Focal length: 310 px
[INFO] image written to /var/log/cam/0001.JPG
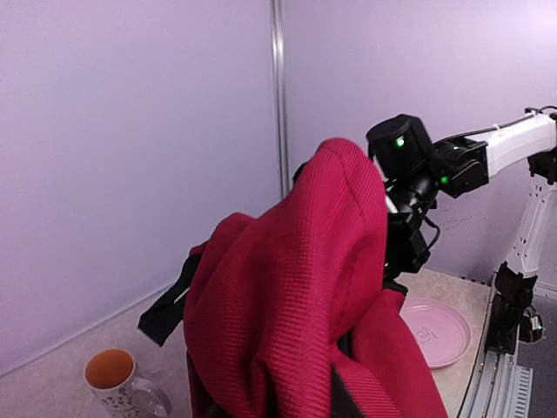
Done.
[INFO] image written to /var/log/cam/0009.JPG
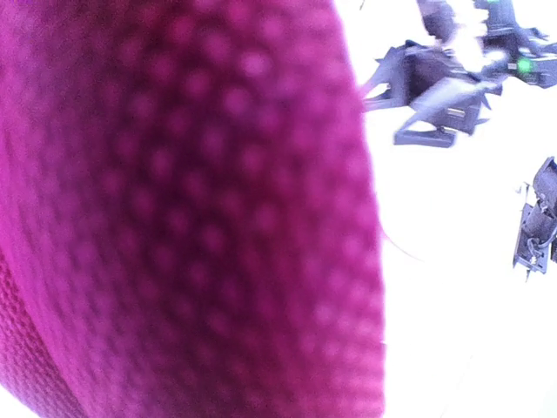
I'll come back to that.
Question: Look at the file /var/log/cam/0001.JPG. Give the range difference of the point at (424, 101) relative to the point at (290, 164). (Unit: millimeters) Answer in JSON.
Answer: {"answer_mm": -359}

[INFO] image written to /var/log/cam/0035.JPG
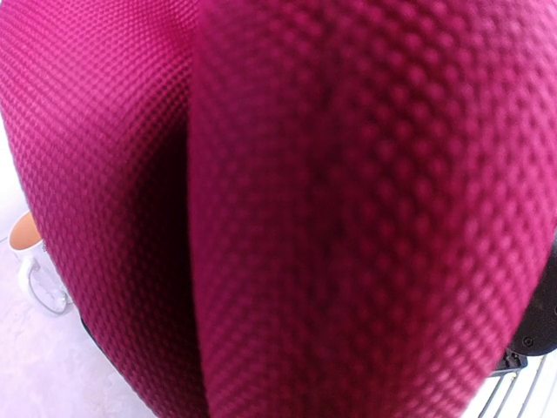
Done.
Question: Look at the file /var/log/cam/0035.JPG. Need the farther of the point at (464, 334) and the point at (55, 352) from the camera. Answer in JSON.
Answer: {"answer": "point at (55, 352)"}

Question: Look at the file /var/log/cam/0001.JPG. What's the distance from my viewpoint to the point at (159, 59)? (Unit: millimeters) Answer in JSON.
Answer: {"answer_mm": 629}

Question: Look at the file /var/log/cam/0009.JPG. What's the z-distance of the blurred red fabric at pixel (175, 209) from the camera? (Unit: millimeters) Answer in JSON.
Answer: {"answer_mm": 53}

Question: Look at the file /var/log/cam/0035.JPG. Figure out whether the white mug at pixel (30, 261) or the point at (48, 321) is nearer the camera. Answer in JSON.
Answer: {"answer": "white mug at pixel (30, 261)"}

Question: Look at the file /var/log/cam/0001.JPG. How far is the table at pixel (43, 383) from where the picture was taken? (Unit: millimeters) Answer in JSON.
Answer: {"answer_mm": 420}

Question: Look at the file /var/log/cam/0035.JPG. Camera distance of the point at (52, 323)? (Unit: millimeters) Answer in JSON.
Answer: {"answer_mm": 322}

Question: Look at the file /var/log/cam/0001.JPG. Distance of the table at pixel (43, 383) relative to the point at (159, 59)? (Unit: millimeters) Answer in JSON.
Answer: {"answer_mm": 759}

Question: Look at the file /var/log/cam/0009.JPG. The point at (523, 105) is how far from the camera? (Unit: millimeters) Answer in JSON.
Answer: {"answer_mm": 512}

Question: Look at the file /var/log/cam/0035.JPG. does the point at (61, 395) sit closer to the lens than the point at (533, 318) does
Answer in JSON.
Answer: {"answer": false}

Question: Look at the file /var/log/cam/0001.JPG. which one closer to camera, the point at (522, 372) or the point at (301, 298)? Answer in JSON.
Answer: {"answer": "point at (301, 298)"}

